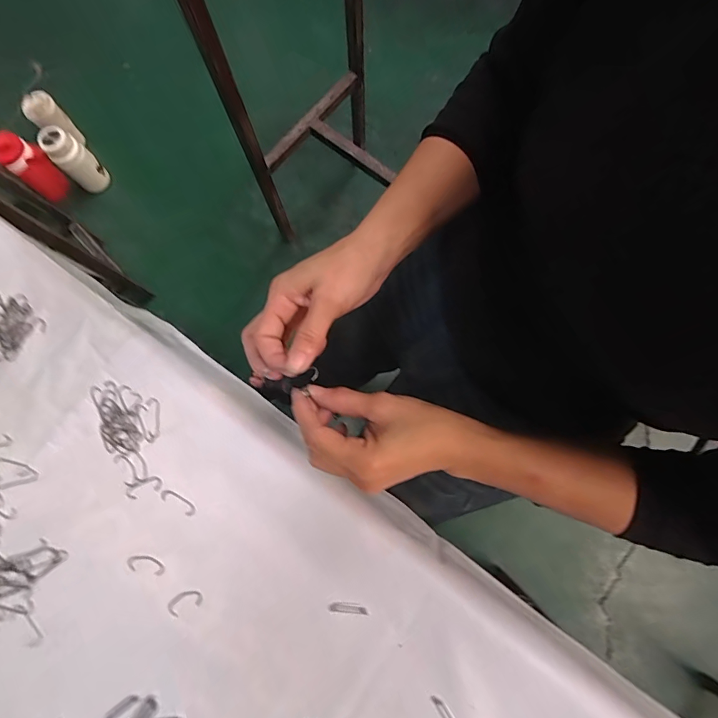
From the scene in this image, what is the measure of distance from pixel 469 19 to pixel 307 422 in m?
2.092

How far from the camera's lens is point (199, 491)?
1.230 ft

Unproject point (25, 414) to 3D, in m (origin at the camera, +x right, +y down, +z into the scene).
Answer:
(-0.330, 0.055, 0.386)

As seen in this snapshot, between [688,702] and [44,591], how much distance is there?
1468mm

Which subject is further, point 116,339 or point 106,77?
point 106,77

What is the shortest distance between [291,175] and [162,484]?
3.734 ft

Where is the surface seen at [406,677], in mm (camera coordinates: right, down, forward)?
(41, 277, 338)

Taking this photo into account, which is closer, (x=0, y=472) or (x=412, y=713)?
(x=412, y=713)

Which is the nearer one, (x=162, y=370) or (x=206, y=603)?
(x=206, y=603)

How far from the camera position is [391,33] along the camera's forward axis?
5.193 feet

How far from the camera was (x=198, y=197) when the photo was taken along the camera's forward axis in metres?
1.479

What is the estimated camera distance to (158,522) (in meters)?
0.367

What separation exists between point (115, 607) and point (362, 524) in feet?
0.768

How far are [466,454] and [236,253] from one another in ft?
3.661

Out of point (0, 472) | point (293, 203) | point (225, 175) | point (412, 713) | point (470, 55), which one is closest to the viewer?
point (412, 713)

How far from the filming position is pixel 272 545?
36.6cm

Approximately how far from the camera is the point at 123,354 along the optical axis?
0.397 meters

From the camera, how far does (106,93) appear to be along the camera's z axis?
1.298 meters

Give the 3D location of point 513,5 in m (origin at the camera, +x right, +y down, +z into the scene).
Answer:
(0.647, -1.481, 1.627)

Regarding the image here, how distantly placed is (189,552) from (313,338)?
0.252m

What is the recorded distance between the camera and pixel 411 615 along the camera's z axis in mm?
347

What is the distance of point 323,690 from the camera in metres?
0.337

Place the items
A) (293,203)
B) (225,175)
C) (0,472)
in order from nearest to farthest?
(0,472) < (293,203) < (225,175)
